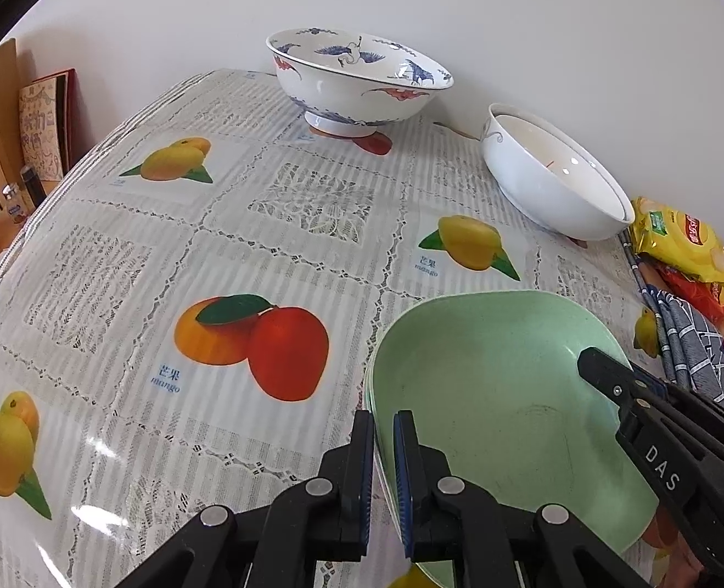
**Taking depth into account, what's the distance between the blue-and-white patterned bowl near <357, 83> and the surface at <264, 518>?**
Around 264 millimeters.

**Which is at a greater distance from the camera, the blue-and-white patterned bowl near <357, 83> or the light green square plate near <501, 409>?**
The blue-and-white patterned bowl.

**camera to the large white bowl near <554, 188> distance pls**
Around 244 millimeters.

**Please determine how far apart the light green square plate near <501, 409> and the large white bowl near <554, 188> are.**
Around 198 millimeters.

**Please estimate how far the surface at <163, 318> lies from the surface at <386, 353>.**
Around 121 millimeters.

